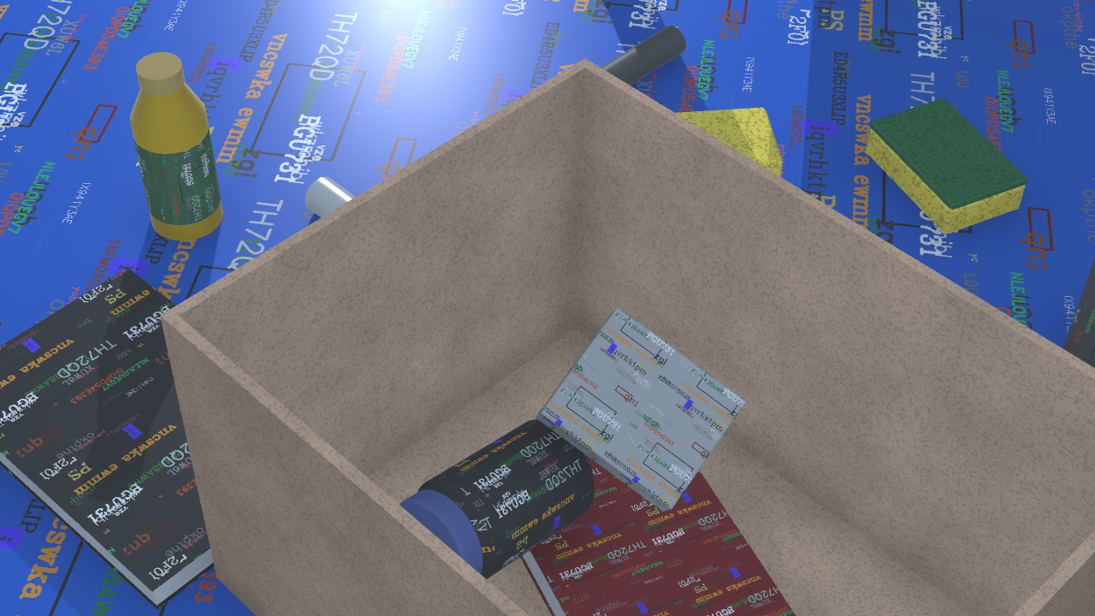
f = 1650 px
**Question:** How far is the spot at [905, 239] from me, looking through this camera (centimetres)? No need to be exact.
**Answer:** 118 cm

**Question:** Is it the case that the book at [107, 435] lies farther from the camera than the spot at [728, 141]?
**Answer:** no

**Question:** Give me the depth of the box at [641, 410]. Use centimetres. No need to be exact.
**Answer:** 91 cm

**Question:** What's the depth to the sponge at [945, 165] (centimetres)? No need to be exact.
**Answer:** 119 cm

**Question:** Camera-to-jar at [506, 497] range (centimetres)? No need to be exact.
**Answer:** 89 cm

**Question:** Report the depth value at the spot at [710, 65]. Use centimetres. No need to be exact.
**Answer:** 132 cm

